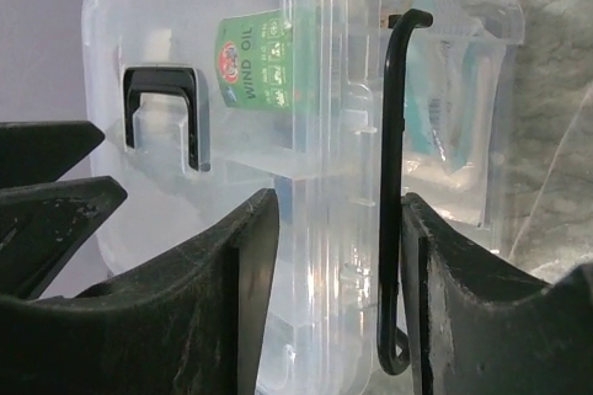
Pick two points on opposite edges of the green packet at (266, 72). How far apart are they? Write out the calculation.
True size ≈ 3.2 cm
Endpoints: (266, 12), (266, 110)
Size in the image = 110 − 12 = 98 px
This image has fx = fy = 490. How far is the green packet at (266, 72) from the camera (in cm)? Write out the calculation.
Depth = focal length × true size / size in the image = 490 × 3.2 / 98 = 16.0 cm
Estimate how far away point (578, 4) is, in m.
0.208
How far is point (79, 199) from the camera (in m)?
0.197
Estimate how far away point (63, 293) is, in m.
0.702
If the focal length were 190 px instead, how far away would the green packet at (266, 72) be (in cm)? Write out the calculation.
Depth = focal length × true size / size in the image = 190 × 3.2 / 98 = 6.2 cm
